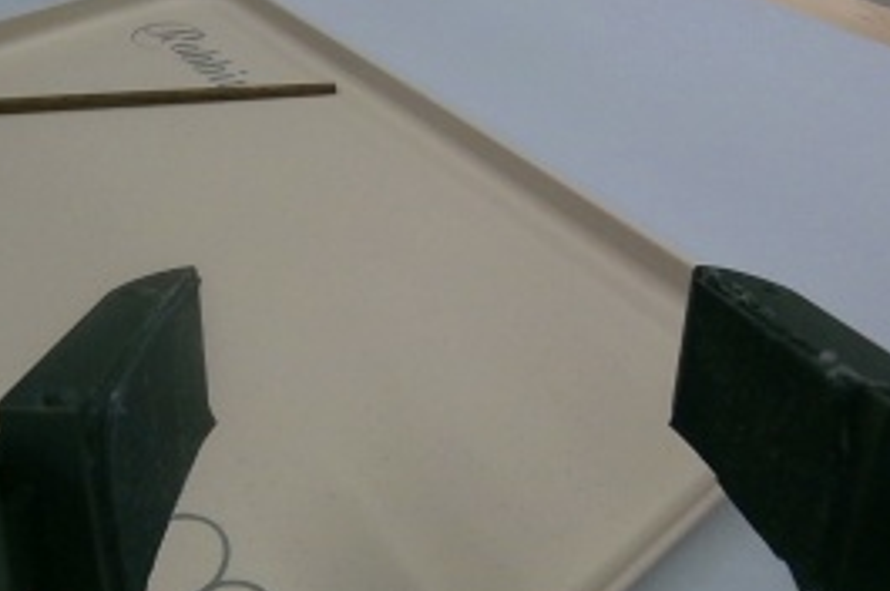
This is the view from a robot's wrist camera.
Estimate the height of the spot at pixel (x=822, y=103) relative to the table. Its height is 0.0 in.
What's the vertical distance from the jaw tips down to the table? The tips are 3.4 in up.
